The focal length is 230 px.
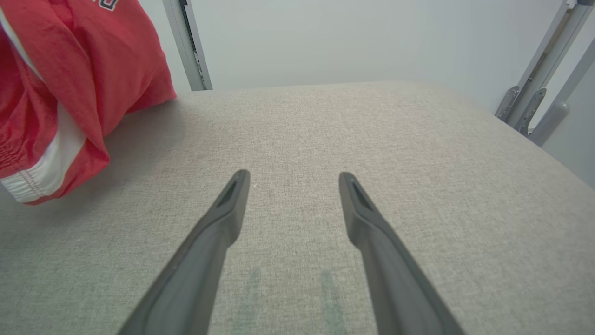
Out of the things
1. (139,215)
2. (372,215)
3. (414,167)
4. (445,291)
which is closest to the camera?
(372,215)

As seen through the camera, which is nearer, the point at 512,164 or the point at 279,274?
the point at 279,274

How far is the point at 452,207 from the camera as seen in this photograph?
185 millimetres

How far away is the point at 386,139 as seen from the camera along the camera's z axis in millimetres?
256

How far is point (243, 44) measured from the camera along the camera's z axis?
1.987ft

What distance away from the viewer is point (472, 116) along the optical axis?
30.8 centimetres

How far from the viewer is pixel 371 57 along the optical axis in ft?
2.082

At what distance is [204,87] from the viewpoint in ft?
2.248

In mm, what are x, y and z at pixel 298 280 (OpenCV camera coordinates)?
(2, 75, 145)

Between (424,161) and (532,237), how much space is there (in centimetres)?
10.2

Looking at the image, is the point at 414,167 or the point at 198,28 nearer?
the point at 414,167

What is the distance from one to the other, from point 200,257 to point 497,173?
27.1 cm

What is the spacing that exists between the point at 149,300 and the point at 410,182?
0.208 m

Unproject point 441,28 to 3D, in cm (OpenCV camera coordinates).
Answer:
(39.2, -36.4, 59.0)

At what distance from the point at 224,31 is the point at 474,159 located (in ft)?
2.016

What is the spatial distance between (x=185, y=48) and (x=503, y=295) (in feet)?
2.462

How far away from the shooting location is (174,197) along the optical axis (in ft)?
0.641

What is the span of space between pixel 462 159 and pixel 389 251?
22.4cm

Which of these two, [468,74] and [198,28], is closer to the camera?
[198,28]

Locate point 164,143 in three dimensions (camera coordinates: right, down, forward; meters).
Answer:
(-0.148, -0.023, 0.255)

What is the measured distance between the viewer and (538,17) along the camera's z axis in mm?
566

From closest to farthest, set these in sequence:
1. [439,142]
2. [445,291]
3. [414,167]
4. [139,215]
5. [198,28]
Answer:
[445,291] → [139,215] → [414,167] → [439,142] → [198,28]

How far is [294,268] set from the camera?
0.495 feet
